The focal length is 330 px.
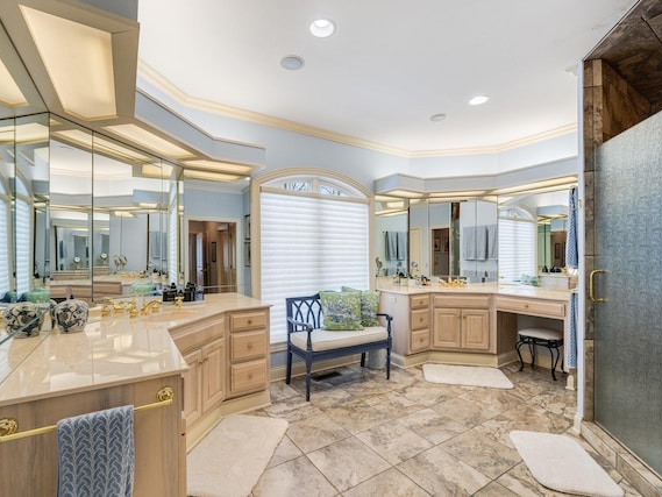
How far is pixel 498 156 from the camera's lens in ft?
14.3

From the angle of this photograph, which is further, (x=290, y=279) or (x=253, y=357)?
(x=290, y=279)

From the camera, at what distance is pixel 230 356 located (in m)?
2.68

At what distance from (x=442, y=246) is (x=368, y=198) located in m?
1.22

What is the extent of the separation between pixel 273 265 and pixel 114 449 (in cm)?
243

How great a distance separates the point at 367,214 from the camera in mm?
4154

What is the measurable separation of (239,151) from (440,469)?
285cm

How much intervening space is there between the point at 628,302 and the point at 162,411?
259 cm

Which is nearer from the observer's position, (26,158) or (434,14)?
(26,158)

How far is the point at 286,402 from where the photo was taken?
9.63ft

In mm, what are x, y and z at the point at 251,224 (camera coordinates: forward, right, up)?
(3243, -783, 243)

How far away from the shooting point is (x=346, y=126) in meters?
3.70

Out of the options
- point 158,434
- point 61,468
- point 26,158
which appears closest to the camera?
point 61,468

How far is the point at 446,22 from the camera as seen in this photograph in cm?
207

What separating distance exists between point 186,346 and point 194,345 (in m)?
0.09

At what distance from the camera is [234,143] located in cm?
292

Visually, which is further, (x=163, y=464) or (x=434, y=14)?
(x=434, y=14)

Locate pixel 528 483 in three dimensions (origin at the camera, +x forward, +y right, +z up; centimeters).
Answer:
(189, 115, -137)

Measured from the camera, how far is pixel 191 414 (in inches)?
85.7

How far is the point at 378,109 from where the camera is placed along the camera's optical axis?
3.32 metres

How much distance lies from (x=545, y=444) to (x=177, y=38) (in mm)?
3758

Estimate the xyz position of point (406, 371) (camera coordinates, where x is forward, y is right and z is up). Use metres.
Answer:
(3.67, 0.85, -1.38)

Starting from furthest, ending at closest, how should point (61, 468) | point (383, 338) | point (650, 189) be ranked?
point (383, 338), point (650, 189), point (61, 468)
